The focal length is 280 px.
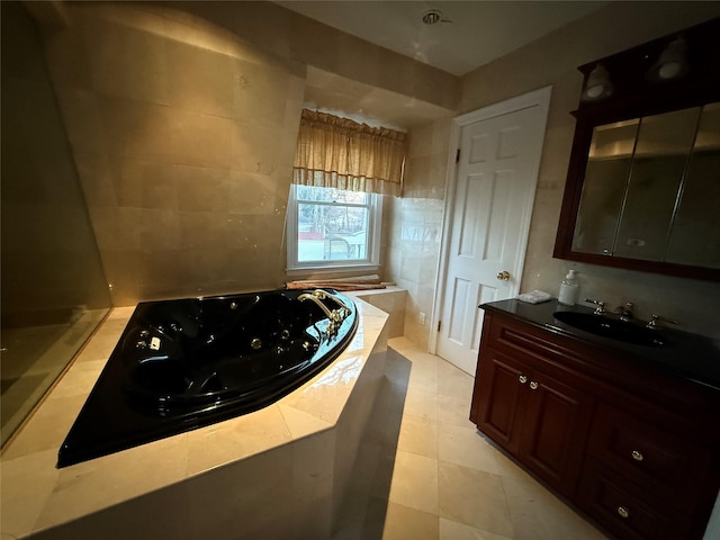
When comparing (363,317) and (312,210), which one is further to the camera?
(312,210)

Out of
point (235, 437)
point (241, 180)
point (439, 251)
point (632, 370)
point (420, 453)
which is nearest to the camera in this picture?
point (235, 437)

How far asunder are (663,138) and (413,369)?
203 centimetres

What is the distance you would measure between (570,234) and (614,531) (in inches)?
53.2

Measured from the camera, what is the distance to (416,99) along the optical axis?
2084 millimetres

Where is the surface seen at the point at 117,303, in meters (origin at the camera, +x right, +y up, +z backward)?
(-1.56, -0.21, -1.81)

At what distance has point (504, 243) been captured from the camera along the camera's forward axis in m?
2.00

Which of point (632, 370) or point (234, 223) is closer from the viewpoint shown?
point (632, 370)

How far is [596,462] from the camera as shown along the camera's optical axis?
115 centimetres

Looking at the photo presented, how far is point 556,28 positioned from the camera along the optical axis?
164 centimetres

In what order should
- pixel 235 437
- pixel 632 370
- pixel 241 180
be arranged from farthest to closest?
pixel 241 180
pixel 632 370
pixel 235 437

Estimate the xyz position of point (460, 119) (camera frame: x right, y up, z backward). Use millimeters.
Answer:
(800, 1193, -2229)

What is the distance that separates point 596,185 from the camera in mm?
1510

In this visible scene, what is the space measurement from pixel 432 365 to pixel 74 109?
2798 mm

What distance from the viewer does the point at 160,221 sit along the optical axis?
1.72m

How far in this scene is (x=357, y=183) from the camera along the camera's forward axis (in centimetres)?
262

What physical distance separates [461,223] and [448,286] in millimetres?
554

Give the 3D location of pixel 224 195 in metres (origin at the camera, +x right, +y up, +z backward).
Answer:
(-0.87, 0.48, -1.80)

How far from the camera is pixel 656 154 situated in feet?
4.31

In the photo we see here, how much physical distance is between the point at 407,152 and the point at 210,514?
285 cm

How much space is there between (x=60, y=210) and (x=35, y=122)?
1.36ft

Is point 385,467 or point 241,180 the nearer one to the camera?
point 385,467

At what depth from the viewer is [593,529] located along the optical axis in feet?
3.90
